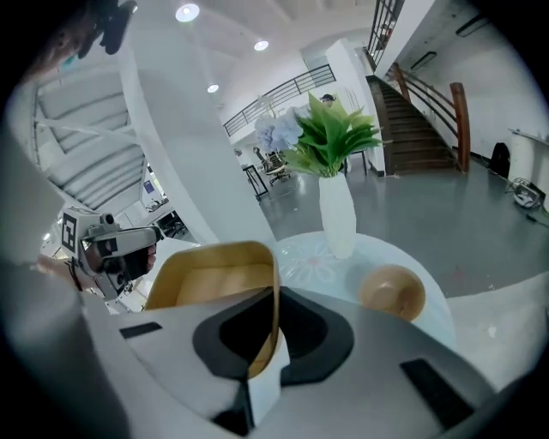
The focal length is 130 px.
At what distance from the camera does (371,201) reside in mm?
1224

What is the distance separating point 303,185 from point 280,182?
1.053 metres

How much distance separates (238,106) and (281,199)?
556.2 centimetres

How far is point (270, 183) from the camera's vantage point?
326.3 centimetres

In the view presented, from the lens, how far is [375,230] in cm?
90.7

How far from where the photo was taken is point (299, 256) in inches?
14.88

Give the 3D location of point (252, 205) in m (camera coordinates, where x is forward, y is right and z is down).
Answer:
(0.542, -0.106, -0.077)

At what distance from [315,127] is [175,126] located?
1.331 feet

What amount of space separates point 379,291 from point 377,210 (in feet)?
3.917

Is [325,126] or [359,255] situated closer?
[325,126]

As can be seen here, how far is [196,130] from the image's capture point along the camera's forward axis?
329mm

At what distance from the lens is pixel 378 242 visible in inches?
11.78

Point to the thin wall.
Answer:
[215,276]

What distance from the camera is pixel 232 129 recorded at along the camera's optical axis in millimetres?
5185

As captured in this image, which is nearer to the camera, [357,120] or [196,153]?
[357,120]

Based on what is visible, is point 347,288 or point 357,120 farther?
point 347,288

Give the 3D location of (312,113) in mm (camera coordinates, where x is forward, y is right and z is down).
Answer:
(135, 45, -142)

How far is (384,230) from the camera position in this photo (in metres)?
0.862
